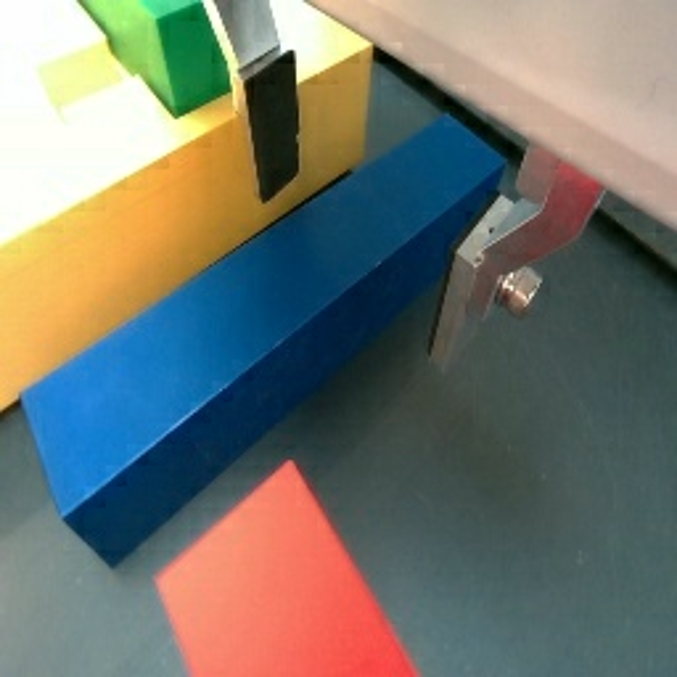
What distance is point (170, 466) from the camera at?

128 mm

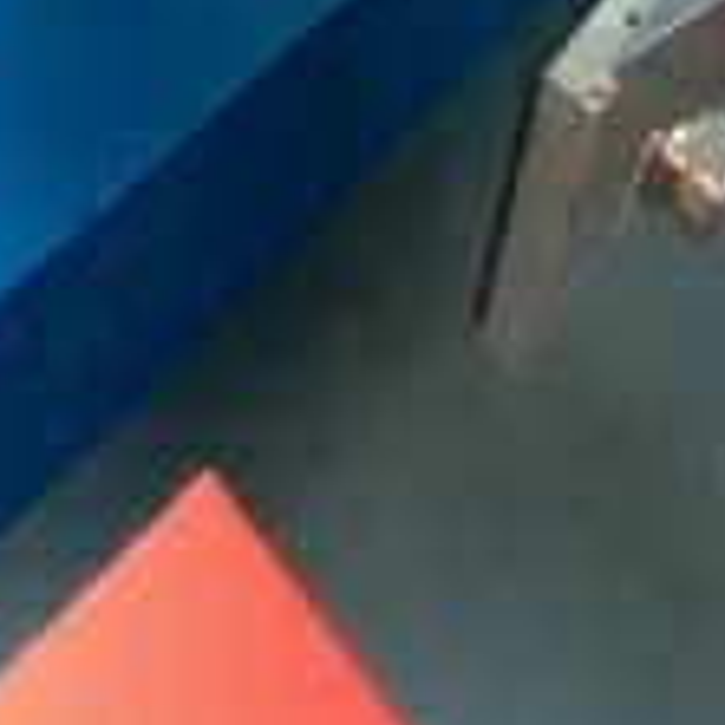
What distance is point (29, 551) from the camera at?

135 mm

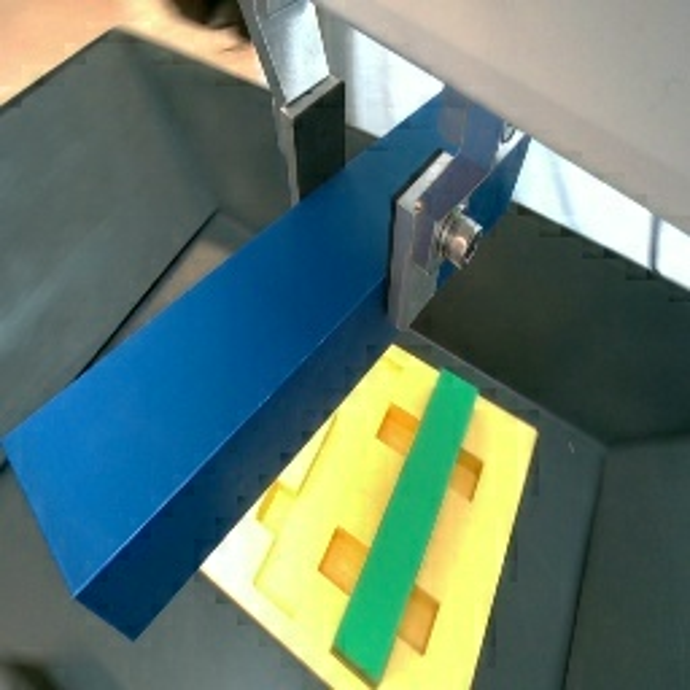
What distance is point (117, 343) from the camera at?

501 mm

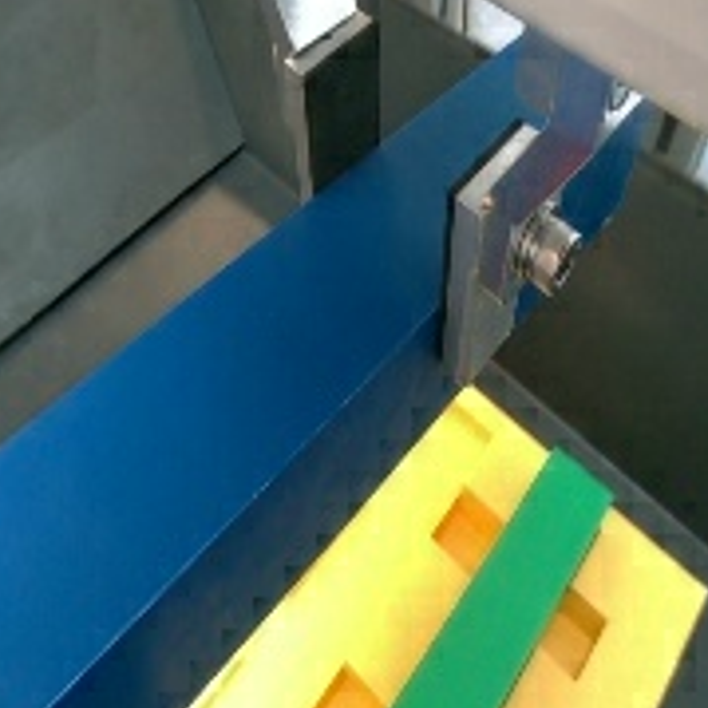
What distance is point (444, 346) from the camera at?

140 mm

